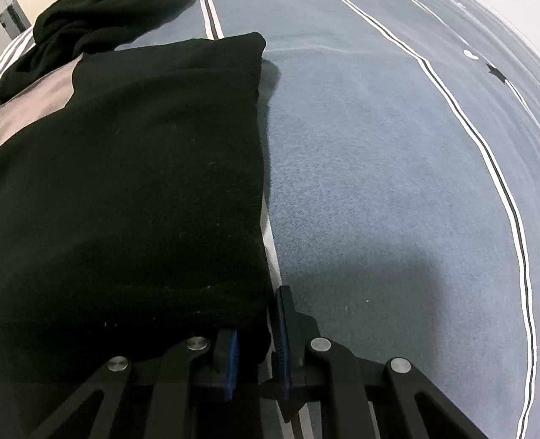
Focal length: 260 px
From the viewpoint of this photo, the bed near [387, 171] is 14.5cm away.
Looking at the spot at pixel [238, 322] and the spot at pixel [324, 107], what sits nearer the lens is the spot at pixel [238, 322].
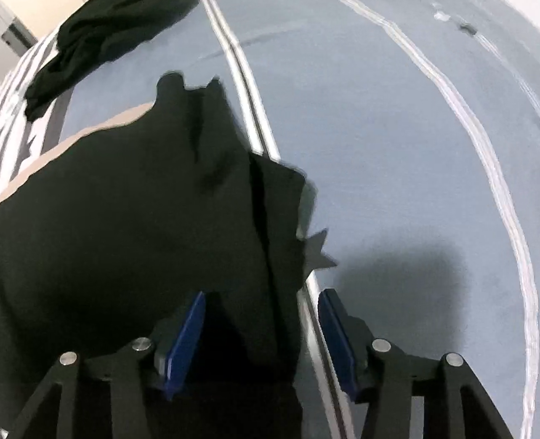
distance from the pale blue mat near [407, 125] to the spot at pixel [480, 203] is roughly 8.9cm
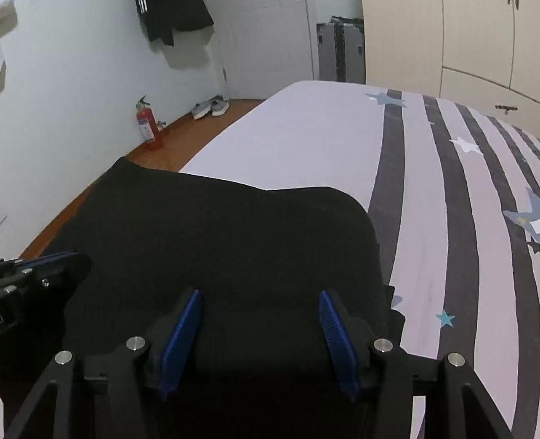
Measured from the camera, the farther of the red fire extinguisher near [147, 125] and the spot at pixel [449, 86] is the red fire extinguisher near [147, 125].
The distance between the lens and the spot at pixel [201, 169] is 39.7cm.
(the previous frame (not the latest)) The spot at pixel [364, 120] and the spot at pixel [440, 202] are 8.8cm apart.
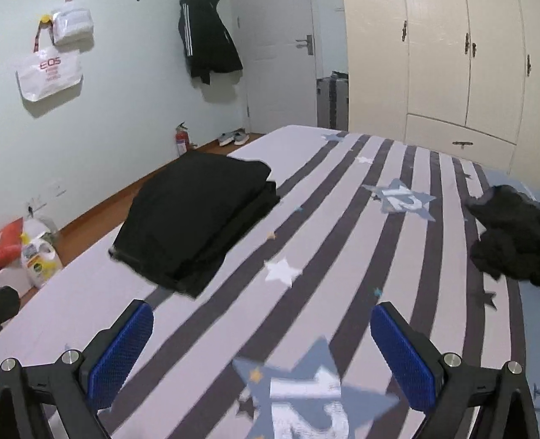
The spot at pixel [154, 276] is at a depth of 45.8cm.
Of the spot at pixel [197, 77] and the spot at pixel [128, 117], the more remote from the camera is the spot at pixel [197, 77].
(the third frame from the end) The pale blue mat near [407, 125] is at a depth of 18.7cm.
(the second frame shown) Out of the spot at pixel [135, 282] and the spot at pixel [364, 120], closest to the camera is the spot at pixel [135, 282].
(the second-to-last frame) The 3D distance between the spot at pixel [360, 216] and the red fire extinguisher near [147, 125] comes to 171.5cm.
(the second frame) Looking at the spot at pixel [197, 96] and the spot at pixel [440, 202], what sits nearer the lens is the spot at pixel [440, 202].
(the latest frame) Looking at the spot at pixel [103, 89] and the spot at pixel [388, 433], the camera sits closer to the spot at pixel [388, 433].
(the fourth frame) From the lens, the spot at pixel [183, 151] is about 213.6cm away.
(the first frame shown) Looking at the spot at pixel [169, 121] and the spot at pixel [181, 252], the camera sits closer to the spot at pixel [181, 252].
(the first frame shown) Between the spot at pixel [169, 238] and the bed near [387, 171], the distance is 12.7cm.
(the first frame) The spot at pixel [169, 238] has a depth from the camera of 11.0cm.
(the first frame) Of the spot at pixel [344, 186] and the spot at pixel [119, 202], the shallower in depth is the spot at pixel [119, 202].
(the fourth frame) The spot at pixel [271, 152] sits 94.4cm from the camera.
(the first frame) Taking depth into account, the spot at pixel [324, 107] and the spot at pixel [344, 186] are 6.3cm apart.
